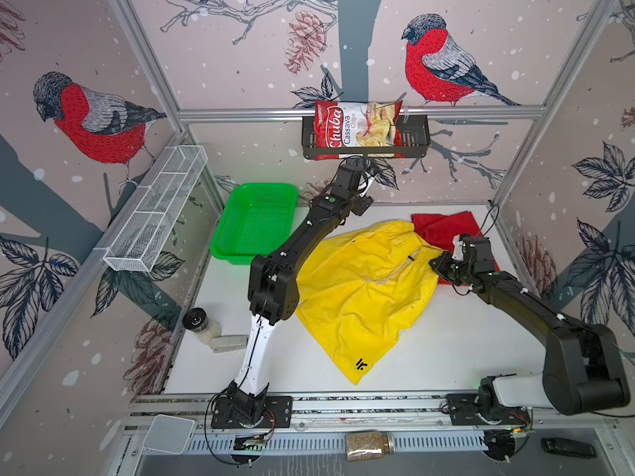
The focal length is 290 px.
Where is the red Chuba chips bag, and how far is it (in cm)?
(343, 130), 89.2 cm
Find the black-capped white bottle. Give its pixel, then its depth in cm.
(195, 319), 79.2 cm
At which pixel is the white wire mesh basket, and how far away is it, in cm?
(182, 165), 92.9 cm
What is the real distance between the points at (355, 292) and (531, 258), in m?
0.660
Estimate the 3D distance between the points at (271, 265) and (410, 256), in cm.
57.2
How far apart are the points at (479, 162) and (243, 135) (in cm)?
89.6
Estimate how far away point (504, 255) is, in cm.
106.7
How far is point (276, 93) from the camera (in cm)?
91.7
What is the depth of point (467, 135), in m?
1.038
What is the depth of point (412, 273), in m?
0.965
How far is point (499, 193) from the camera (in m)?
1.212
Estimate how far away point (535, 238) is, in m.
1.025
